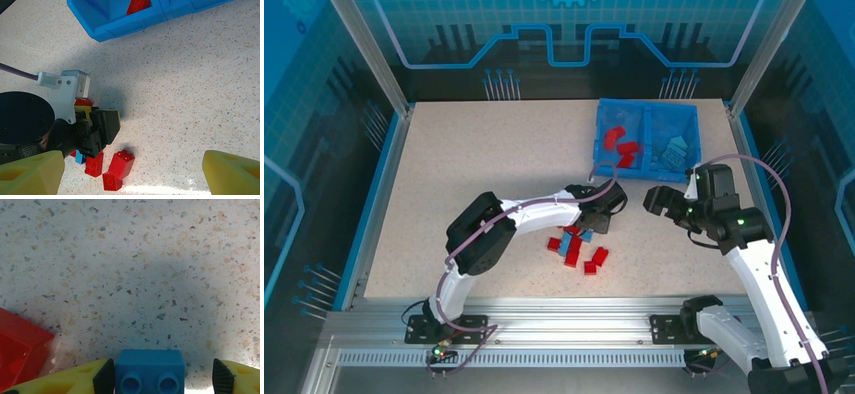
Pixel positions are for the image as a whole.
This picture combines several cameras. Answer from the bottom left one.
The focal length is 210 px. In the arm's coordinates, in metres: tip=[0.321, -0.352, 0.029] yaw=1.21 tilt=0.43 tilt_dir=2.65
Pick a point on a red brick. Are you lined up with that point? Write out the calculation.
Red brick: pixel (15, 351)
Where the gripper would land: (163, 370)
Error right in the picture ≈ -0.064 m
Error up in the picture ≈ 0.010 m
Picture right, in the arm's axes = (cos(yaw), sin(yaw)) = (cos(1.21), sin(1.21)) = (0.353, 0.936)
Picture up, in the arm's axes = (-sin(yaw), cos(yaw)) = (-0.936, 0.353)
Move = error right · picture right + error up · picture up = -0.064 · (0.353, 0.936) + 0.010 · (-0.936, 0.353) = (-0.032, -0.056) m
Target = tip + move = (0.321, -0.352) + (-0.032, -0.056) = (0.289, -0.408) m
Length of the move = √((-0.032)² + (-0.056)²) = 0.064 m
Lined up (within 0.02 m)? 0.064 ≥ 0.02, so no
